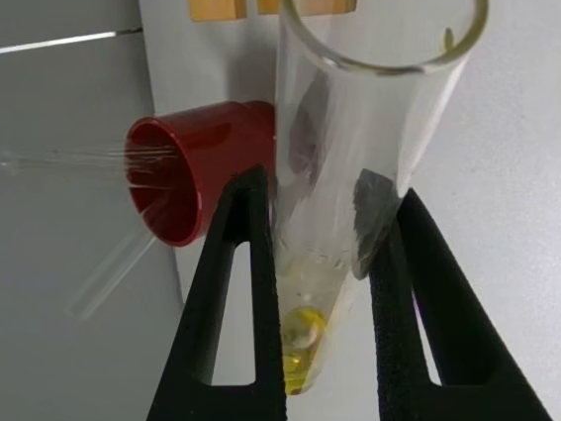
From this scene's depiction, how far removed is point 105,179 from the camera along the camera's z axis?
52.7cm

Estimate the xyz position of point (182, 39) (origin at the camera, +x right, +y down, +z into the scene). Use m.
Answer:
(-0.074, -0.128, 0.478)

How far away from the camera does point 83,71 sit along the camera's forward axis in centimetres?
49.6

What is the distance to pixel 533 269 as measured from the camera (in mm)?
326

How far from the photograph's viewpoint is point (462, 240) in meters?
0.353

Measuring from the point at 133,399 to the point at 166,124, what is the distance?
32.5 centimetres

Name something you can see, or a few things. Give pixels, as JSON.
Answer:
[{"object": "little yellow liquid", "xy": [300, 345]}]

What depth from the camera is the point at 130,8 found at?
51.2cm

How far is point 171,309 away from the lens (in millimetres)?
602

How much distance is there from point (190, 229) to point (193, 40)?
15.1 cm

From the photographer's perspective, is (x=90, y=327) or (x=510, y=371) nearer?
(x=510, y=371)

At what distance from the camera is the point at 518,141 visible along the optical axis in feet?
1.023

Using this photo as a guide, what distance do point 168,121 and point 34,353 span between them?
0.257 meters

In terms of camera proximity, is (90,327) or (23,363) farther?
(90,327)

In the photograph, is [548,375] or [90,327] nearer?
[548,375]

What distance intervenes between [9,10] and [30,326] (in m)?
0.243

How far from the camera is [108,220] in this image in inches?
21.10

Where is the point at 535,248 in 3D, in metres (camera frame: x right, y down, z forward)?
(0.128, 0.019, 0.323)
